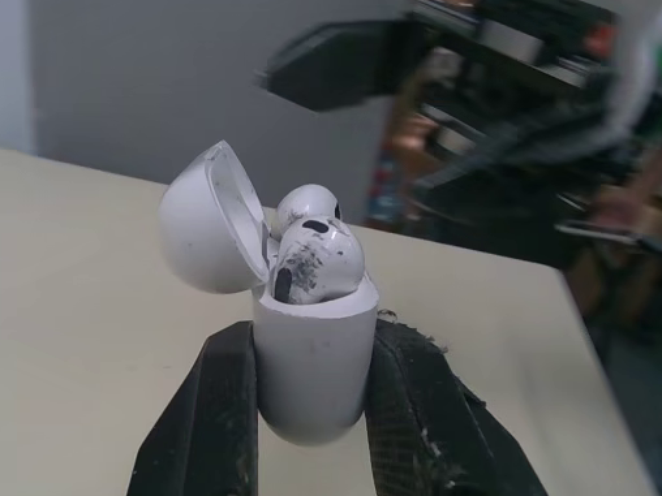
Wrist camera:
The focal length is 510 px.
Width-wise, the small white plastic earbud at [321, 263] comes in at 1.3 centimeters.
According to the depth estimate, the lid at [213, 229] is 7.4 centimeters from the camera.
